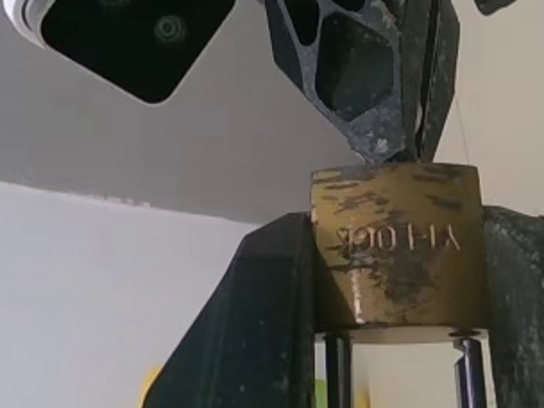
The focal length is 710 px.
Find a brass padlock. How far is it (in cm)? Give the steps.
Position in the image: (399, 247)
Edges: (393, 165), (402, 326)
Size in pixels = √((402 − 393)² + (326 − 165)²) = 161 px
True size ≈ 2.2 cm
Depth = focal length × true size ÷ size in pixels = 710 × 2.2 ÷ 161 = 9.7 cm
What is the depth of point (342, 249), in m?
0.093
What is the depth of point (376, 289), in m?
0.091
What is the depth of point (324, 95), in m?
0.115
